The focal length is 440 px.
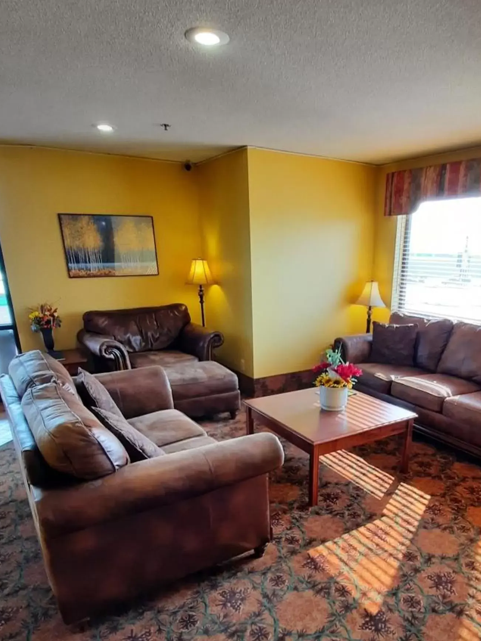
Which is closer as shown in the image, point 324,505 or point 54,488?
point 54,488

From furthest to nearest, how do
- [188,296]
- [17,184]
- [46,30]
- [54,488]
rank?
[188,296]
[17,184]
[46,30]
[54,488]

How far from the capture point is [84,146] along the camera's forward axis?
4.95 meters

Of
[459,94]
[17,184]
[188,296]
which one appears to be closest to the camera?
[459,94]

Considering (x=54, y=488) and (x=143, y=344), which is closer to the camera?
(x=54, y=488)

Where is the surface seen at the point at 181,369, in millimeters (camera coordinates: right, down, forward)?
(-538, 513, 4282)

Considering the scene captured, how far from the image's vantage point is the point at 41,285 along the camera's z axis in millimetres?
5068

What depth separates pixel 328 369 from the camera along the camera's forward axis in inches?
125

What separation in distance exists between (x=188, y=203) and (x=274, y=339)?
1990mm

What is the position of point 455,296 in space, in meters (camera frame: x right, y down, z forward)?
(2.28, -0.23, 4.52)

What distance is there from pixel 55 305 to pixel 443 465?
167 inches

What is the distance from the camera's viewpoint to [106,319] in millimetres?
5030

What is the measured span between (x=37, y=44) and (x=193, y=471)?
2.14 metres

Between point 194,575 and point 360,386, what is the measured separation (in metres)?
2.62

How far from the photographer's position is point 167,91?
10.2 feet

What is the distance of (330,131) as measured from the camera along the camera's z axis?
395cm

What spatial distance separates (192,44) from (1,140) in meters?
3.03

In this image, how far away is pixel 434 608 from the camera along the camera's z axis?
1.72m

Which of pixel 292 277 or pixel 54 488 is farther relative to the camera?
pixel 292 277

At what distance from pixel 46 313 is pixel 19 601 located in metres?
3.35

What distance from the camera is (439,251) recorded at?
471 cm

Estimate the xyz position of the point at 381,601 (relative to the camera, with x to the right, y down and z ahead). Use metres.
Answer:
(0.66, 1.32, 1.79)

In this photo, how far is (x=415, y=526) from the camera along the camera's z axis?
2.32 meters
